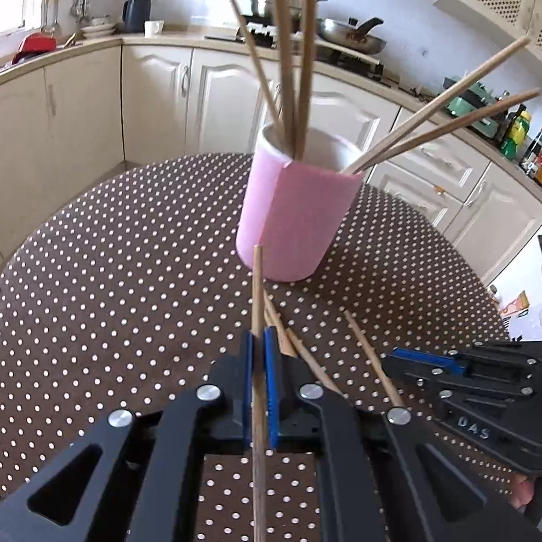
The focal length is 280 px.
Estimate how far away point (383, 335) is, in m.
0.198
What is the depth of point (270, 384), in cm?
8.3
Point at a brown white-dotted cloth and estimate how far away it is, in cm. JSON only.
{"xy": [116, 307], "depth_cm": 17.2}
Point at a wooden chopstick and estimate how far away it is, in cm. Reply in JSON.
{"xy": [391, 392], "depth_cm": 16.5}
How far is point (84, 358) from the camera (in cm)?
14.3
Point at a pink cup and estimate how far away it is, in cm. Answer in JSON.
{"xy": [297, 203], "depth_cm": 16.8}
